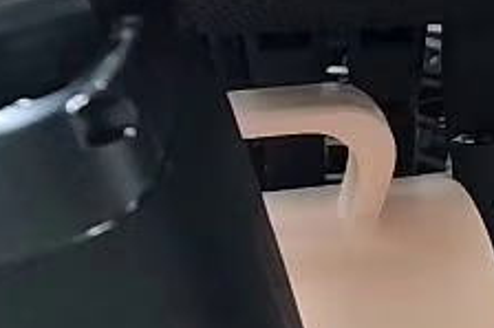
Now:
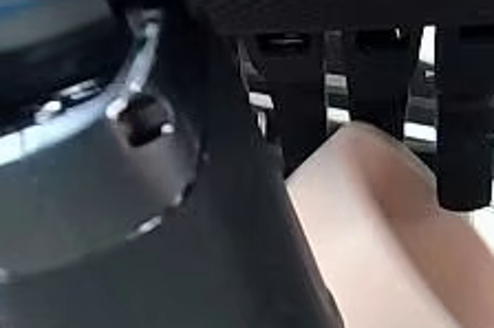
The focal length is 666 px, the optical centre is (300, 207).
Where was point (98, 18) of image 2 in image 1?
on the gripper
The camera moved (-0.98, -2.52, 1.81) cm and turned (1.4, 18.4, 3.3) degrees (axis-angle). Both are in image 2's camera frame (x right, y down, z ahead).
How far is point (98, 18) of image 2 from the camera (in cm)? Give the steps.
Same point in image 1: it moves with the camera, so can't triangulate
Depth by eye ≈ 5.8 cm
